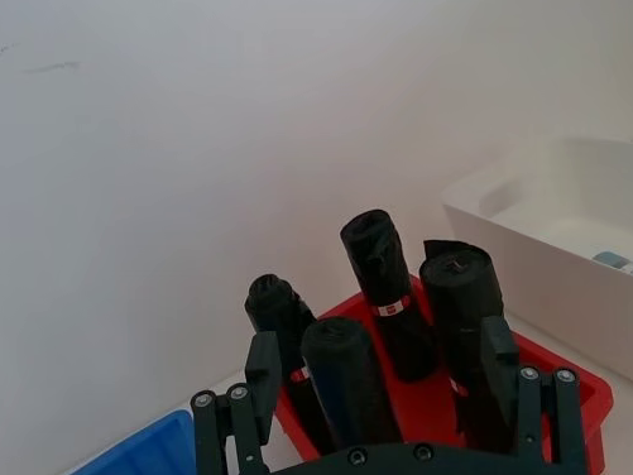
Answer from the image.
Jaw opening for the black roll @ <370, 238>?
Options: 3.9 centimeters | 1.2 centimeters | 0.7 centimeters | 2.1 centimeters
3.9 centimeters
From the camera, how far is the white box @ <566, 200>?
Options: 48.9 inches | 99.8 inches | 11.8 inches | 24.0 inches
24.0 inches
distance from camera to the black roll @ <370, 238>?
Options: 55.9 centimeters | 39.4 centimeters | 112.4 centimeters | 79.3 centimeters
39.4 centimeters
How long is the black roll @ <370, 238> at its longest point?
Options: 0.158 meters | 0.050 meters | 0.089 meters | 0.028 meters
0.158 meters
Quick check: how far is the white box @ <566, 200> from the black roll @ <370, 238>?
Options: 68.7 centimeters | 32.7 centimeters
32.7 centimeters
